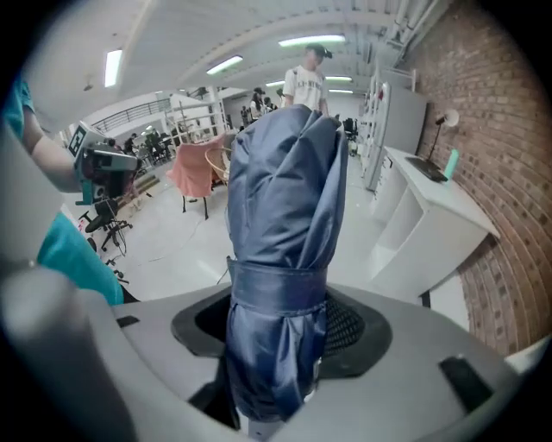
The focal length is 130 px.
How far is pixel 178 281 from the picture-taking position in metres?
0.864

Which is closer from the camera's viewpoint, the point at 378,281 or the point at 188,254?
the point at 378,281

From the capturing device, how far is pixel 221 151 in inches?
51.58

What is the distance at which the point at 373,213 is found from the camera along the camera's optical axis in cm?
132.7

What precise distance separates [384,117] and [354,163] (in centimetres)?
177.5

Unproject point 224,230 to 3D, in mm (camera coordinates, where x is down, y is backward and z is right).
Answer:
(111, -1288, -578)

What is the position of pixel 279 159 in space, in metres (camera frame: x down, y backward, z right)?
(-0.033, -0.066, 0.000)

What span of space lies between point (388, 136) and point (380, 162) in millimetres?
371

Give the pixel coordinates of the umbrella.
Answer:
(285,217)

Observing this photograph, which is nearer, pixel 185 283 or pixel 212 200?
pixel 185 283

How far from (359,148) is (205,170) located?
3539mm

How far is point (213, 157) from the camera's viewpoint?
1217 millimetres

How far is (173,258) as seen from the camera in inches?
40.38

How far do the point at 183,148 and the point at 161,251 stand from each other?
107.0 centimetres

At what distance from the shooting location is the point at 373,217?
135.3 cm

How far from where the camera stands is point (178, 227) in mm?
1346

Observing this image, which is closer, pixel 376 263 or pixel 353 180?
pixel 376 263

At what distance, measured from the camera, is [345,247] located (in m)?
1.089
